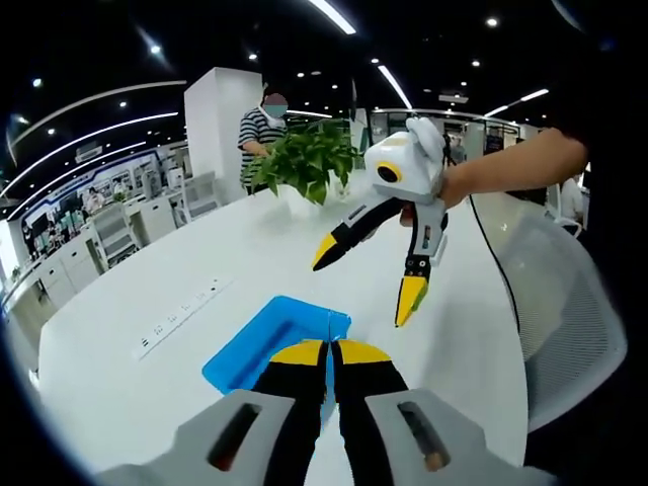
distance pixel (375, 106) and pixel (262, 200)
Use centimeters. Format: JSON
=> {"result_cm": 553.7}
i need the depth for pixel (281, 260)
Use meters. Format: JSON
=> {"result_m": 0.505}
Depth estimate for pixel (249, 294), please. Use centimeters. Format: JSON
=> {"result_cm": 39.7}
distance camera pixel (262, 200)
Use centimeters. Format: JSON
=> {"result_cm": 107.1}
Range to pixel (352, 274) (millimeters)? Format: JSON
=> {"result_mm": 435}
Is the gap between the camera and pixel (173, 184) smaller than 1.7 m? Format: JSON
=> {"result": false}
